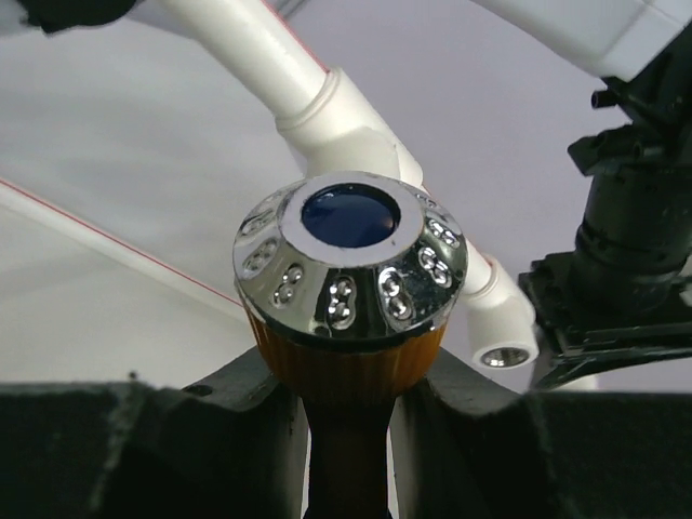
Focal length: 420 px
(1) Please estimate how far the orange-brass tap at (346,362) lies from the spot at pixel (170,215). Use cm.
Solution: Measured point to point, the orange-brass tap at (346,362) and the spot at pixel (170,215) are 56.1 cm apart.
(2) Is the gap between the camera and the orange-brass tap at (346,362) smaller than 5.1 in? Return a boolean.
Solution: true
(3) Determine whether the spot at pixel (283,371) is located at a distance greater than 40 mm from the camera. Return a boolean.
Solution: true
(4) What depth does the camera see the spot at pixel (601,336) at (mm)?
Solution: Looking through the camera, the spot at pixel (601,336) is about 278 mm away.
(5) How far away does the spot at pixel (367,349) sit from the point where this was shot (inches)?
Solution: In this image, the depth of the spot at pixel (367,349) is roughly 2.7 in.
